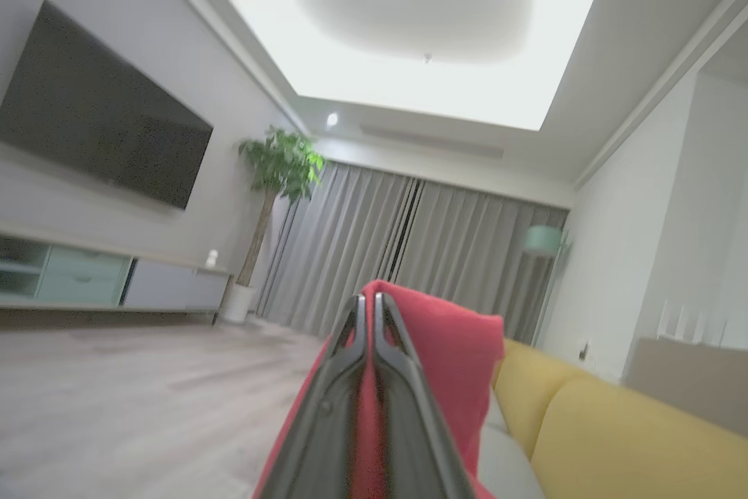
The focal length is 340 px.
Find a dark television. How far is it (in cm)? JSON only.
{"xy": [86, 113], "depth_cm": 181.3}
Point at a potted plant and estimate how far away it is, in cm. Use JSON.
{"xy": [284, 161], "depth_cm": 307.0}
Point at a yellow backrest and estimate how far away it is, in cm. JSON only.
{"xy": [622, 448], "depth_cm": 74.9}
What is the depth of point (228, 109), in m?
2.845
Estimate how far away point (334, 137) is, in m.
3.983
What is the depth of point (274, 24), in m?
2.475
